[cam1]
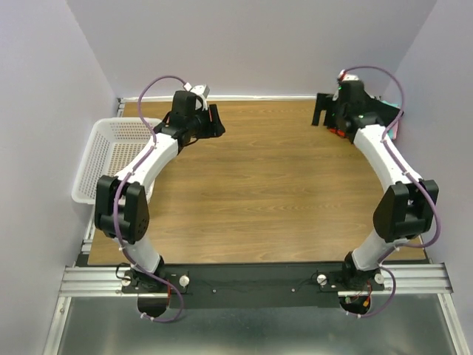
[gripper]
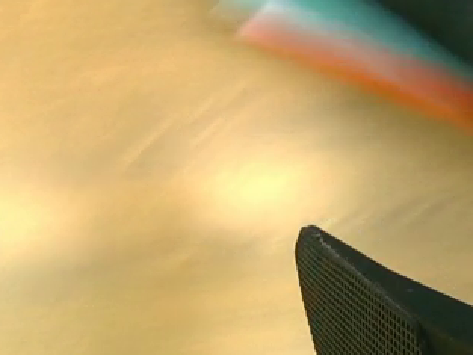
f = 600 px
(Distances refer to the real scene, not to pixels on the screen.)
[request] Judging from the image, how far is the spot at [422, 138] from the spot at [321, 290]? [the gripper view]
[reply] 0.249 m
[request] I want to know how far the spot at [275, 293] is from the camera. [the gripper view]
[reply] 0.351 m
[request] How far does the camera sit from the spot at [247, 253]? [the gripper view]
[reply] 0.351 m
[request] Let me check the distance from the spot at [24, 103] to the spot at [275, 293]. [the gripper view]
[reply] 0.186 m
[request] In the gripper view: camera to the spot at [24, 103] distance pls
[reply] 0.341 m
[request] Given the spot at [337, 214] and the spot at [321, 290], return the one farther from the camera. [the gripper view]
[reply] the spot at [337, 214]
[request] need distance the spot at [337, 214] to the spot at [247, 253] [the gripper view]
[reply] 0.057 m
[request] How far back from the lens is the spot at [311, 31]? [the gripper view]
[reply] 0.321 m
